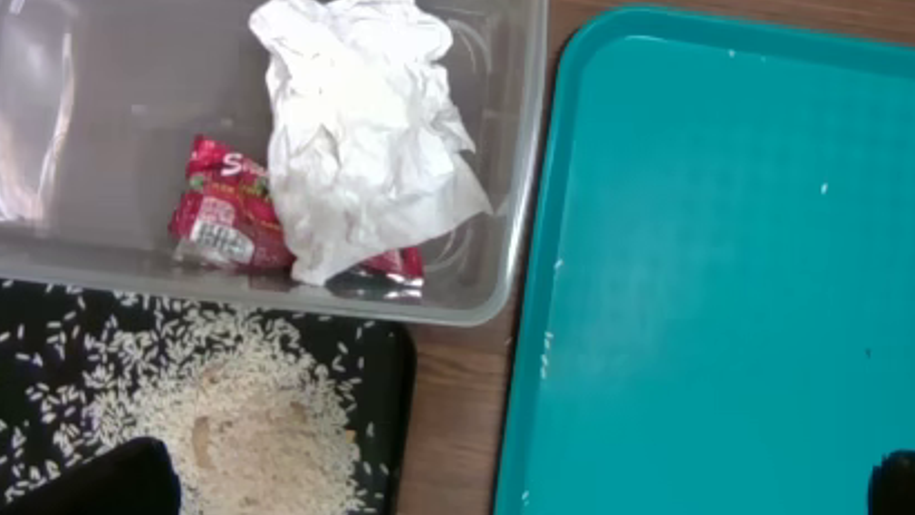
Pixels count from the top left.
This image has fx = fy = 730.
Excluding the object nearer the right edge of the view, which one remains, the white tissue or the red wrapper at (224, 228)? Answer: the red wrapper
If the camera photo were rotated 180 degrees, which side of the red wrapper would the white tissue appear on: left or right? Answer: left
